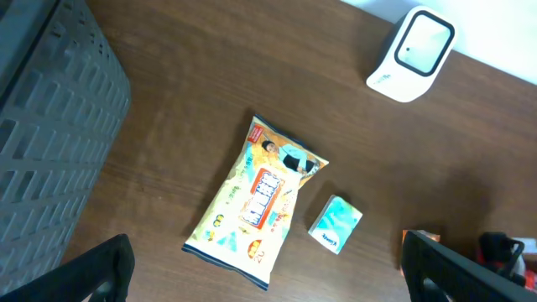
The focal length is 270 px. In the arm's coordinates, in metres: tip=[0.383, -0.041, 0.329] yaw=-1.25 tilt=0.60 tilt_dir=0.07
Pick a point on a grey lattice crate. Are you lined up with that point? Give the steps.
Grey lattice crate: pixel (50, 109)
Spot straight below the gripper: (233, 200)
Gap right in the picture ≈ -0.153 m
Gap up in the picture ≈ 0.080 m
Picture right, in the arm's axes = (cos(yaw), sin(yaw)) = (cos(-1.25), sin(-1.25)) = (0.315, -0.949)
Picture up, in the arm's axes = (-sin(yaw), cos(yaw)) = (0.949, 0.315)
Move = gap right × picture right + gap up × picture up = -0.153 × (0.315, -0.949) + 0.080 × (0.949, 0.315) = (0.028, 0.170) m
Goal = tip + move = (0.383, -0.041) + (0.028, 0.170) = (0.411, 0.129) m
Length of the move = √(0.028² + 0.170²) = 0.172 m
Lined up (within 0.02 m)? 0.172 ≥ 0.02, so no
